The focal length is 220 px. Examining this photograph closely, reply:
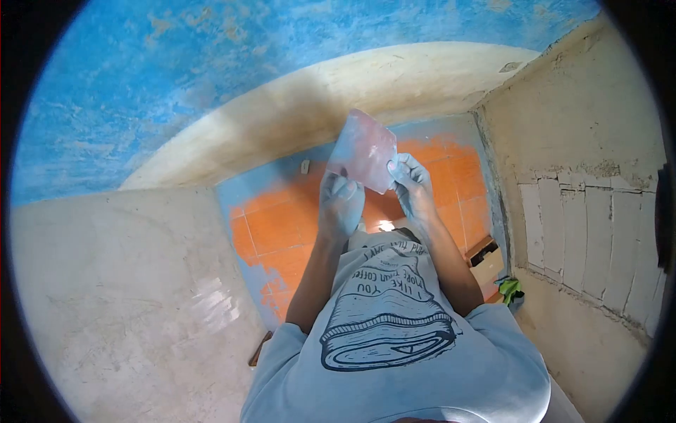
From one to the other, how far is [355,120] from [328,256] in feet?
0.739

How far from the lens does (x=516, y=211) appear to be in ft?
4.050

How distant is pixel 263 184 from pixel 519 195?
189.6 centimetres

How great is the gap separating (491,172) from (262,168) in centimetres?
175.6

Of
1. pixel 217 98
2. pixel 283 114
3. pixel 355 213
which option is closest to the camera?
pixel 355 213

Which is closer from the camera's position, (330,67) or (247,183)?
(330,67)

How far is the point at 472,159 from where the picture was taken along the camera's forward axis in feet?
4.581

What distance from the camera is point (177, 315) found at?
0.882 meters

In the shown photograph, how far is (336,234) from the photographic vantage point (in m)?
0.352

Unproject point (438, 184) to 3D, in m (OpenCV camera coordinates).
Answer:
(0.719, -0.257, 1.492)

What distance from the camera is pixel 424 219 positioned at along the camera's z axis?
0.362 m

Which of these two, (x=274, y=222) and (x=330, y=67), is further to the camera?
(x=274, y=222)

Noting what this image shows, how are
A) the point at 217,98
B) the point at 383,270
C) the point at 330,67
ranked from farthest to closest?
1. the point at 330,67
2. the point at 217,98
3. the point at 383,270

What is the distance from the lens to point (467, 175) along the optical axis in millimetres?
1423

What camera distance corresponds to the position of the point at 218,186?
151.3 centimetres

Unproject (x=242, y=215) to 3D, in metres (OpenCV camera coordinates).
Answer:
(-0.779, -0.023, 1.576)

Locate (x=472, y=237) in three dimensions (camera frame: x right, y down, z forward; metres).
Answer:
(1.022, 0.150, 1.471)

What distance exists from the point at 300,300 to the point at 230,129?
71.0cm

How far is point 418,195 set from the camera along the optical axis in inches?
13.38

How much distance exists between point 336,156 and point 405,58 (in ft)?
1.757

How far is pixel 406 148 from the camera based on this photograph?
1480 millimetres

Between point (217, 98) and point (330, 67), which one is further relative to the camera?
point (330, 67)

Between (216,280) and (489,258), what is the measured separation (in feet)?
6.575
